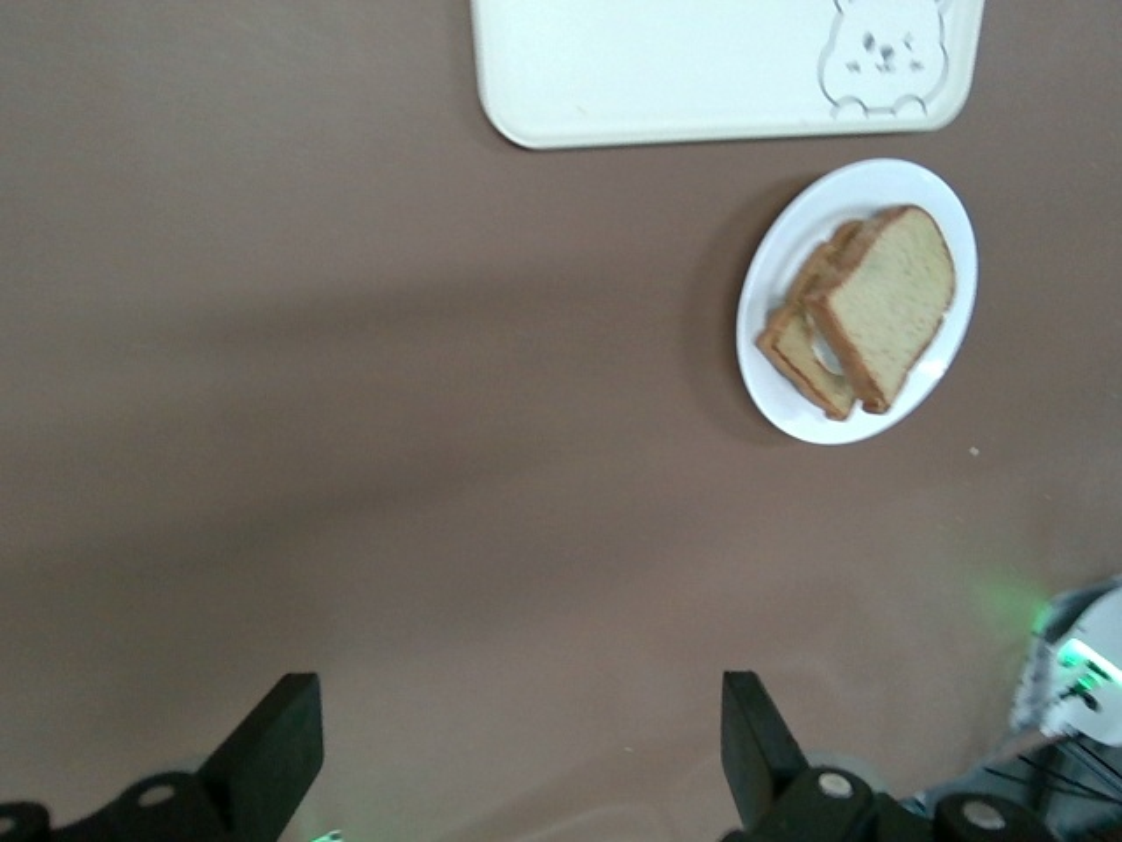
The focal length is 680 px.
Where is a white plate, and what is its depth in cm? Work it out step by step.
Pixel: (854, 192)
Edges: (790, 434), (923, 169)
Size in the image = √((923 - 790)² + (434 - 169)²) = 297 px
True size ≈ 22.4 cm
Distance = focal length · true size / size in the image = 680 · 22.4 / 297 = 51.3 cm
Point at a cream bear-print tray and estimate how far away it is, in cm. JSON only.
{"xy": [574, 71], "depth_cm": 42.8}
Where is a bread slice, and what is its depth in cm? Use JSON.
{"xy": [879, 307], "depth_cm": 49.4}
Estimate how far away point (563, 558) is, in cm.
55.4
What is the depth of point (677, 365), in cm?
52.9
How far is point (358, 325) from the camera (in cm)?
44.0
